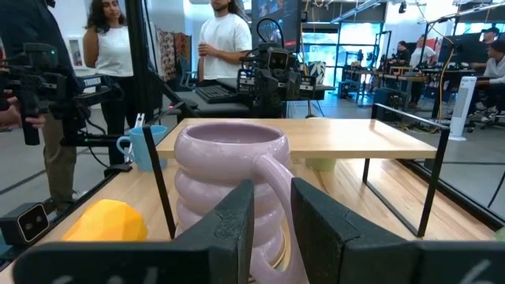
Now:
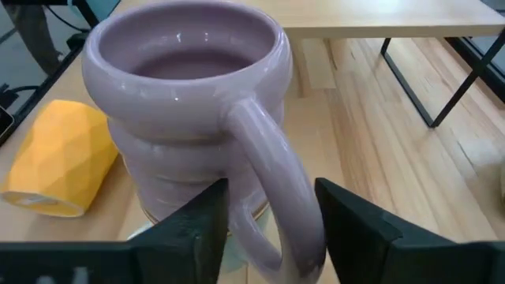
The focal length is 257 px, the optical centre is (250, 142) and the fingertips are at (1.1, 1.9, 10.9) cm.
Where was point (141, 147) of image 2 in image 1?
[199, 190]
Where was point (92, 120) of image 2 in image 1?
[128, 215]
